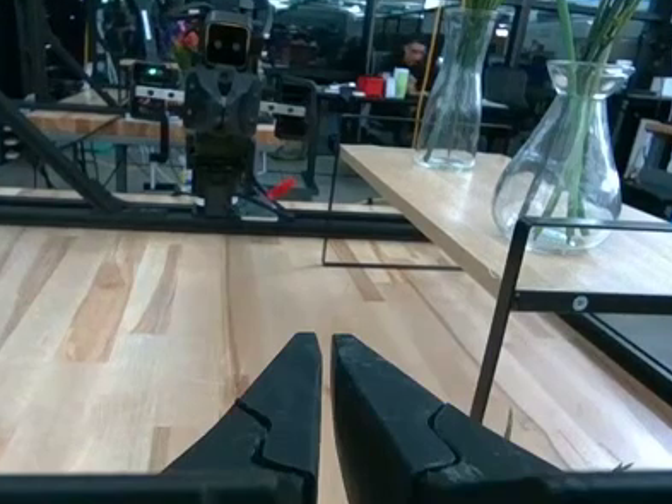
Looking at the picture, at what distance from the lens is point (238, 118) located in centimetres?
53.4

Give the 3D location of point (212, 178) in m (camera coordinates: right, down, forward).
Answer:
(-0.163, -0.097, 0.728)

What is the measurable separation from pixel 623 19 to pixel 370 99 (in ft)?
14.211

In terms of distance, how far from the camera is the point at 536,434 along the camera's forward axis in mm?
417

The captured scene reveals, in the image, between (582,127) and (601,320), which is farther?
(601,320)

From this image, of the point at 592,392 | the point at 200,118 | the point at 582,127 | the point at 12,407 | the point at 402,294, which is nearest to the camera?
the point at 582,127

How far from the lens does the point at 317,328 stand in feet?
1.740

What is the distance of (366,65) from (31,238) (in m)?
4.498

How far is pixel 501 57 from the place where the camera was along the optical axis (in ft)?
16.531

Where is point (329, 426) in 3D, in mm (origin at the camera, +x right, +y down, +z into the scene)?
(-5, 123, 390)

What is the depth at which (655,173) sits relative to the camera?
3.719 meters

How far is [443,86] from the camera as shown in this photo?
0.534 m

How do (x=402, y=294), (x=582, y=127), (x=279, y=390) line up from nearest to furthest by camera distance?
(x=279, y=390), (x=582, y=127), (x=402, y=294)

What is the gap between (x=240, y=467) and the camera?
0.189 ft

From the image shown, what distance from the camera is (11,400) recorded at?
370 mm

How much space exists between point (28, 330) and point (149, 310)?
0.110 metres

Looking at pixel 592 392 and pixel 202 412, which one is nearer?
pixel 202 412

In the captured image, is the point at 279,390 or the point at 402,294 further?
the point at 402,294

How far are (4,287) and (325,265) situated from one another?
35.7 centimetres

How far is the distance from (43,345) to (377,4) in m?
4.796

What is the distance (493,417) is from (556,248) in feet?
0.542

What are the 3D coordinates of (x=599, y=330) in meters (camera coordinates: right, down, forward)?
(0.258, 0.078, 0.571)

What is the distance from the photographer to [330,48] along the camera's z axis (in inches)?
186.15
